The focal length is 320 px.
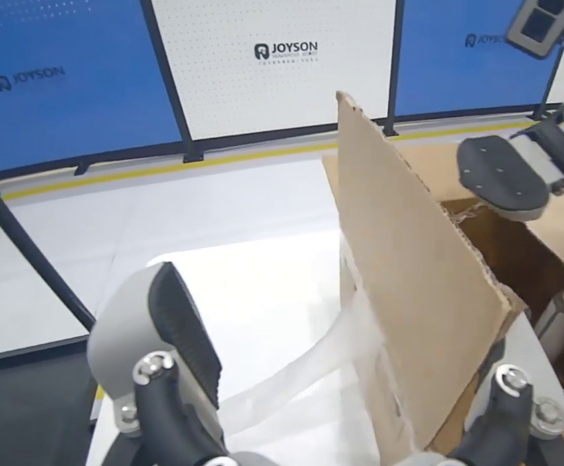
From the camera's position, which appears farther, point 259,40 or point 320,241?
point 259,40

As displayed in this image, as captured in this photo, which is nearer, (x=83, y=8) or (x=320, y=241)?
(x=320, y=241)

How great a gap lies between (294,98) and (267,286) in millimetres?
2115

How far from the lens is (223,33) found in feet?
6.917

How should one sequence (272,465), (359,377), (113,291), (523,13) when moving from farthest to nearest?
(113,291), (359,377), (523,13), (272,465)

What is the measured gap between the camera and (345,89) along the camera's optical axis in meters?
2.330

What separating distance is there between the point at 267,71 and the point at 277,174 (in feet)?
2.239

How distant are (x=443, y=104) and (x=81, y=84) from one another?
246.6 cm

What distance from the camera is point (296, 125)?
243.9 cm

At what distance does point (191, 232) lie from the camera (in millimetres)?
1732

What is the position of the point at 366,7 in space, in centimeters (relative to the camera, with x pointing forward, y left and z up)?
(206.4, -52.9, 142.1)

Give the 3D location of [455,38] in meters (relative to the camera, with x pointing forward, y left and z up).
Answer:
(2.159, -1.198, 1.362)

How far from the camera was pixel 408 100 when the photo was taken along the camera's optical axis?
2390mm

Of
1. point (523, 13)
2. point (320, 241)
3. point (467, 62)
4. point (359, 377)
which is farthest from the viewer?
point (467, 62)

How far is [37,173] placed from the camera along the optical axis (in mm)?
2448

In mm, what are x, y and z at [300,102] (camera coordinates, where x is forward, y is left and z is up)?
(2359, -140, 916)

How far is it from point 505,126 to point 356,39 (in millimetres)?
1343

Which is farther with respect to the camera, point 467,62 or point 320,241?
point 467,62

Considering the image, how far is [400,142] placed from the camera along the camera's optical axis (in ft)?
7.546

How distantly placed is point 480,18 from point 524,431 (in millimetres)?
2846

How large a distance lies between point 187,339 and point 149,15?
7.895 ft

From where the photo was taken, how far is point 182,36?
6.870 ft

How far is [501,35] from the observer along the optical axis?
7.027ft
